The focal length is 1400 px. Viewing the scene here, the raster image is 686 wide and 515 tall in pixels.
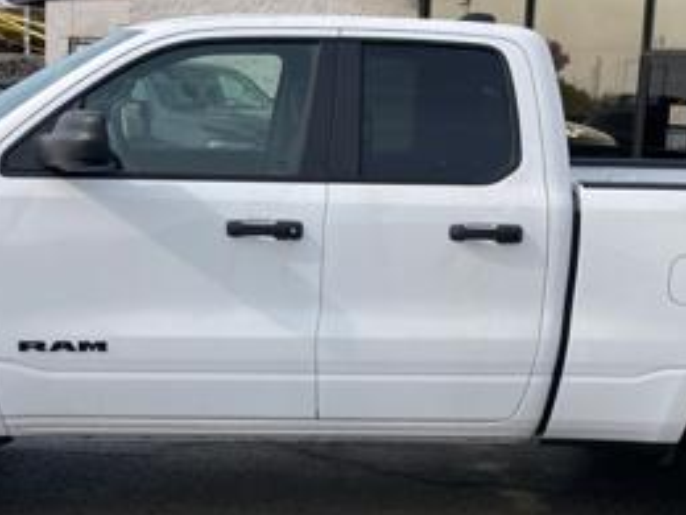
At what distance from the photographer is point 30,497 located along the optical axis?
228 inches

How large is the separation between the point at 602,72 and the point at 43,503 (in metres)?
9.97

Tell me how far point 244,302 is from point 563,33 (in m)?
10.4

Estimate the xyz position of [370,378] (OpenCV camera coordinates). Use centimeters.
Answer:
(10, 44, 506)

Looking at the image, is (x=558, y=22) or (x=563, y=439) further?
(x=558, y=22)

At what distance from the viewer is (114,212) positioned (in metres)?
4.92

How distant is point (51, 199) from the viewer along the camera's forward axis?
4902 mm

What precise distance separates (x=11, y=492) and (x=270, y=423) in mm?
1412

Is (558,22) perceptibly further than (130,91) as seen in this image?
Yes

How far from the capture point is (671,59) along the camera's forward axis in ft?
45.4

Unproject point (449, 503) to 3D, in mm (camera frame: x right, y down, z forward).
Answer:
(460, 1055, 5937)

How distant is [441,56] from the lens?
5.23 m

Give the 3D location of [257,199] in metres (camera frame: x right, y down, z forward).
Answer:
(-0.30, -0.20, 4.97)

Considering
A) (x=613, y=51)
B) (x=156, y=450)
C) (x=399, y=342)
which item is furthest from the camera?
(x=613, y=51)

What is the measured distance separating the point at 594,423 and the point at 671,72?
9329 millimetres

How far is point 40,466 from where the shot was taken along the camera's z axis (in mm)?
6282

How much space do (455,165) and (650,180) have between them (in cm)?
115

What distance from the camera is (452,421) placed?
16.9 ft

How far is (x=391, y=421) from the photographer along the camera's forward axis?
202 inches

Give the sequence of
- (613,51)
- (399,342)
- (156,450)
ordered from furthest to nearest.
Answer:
(613,51) > (156,450) > (399,342)

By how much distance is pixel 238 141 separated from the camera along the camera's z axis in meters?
5.08

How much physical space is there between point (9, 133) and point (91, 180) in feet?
1.09

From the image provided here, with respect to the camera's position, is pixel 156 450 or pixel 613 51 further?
pixel 613 51
